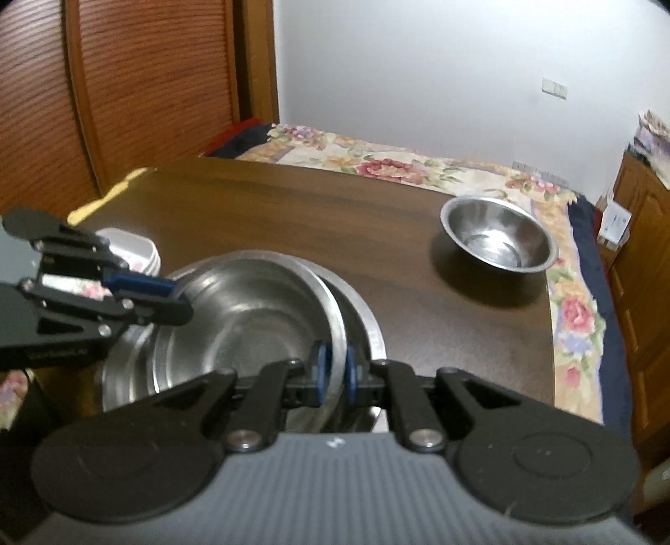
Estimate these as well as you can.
[INFO] point 240,31 to the flowery cloth at 578,319 dist: 156.9 centimeters.
[INFO] measured depth of the flowery cloth at 578,319: 56.9 centimeters.
[INFO] true distance point 113,474 to point 179,304: 14.2 centimeters.
[INFO] foreground pick, point 235,136 vs point 179,304: Point 179,304.
[INFO] camera range to point 526,72: 128.6 centimeters.
[INFO] point 113,474 z distance from camera: 3.8 centimeters.
[INFO] farthest of point 534,49 and point 395,212: Point 534,49.
